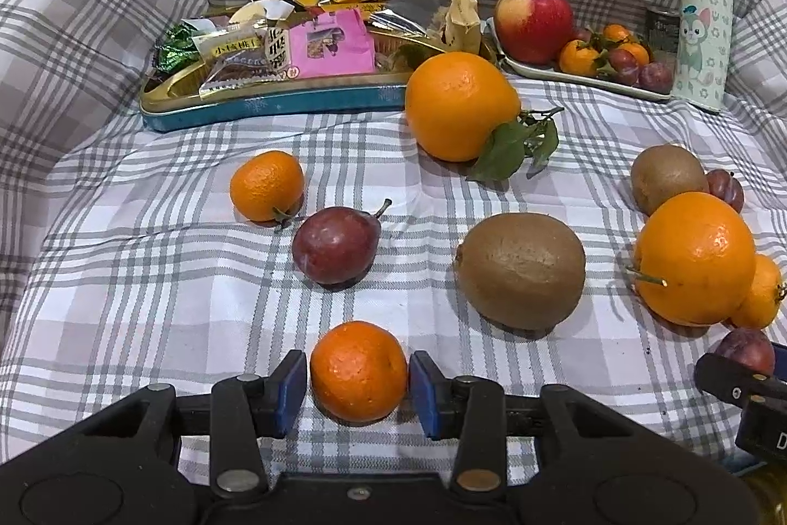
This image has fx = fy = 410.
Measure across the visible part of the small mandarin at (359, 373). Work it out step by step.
Real size ≈ 4.0 cm
Endpoints: (356, 320), (362, 425)
Size in the image = √((362 - 356)² + (425 - 320)²) = 105 px
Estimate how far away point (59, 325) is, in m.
0.186
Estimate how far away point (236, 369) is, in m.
0.169
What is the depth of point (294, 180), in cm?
21.4
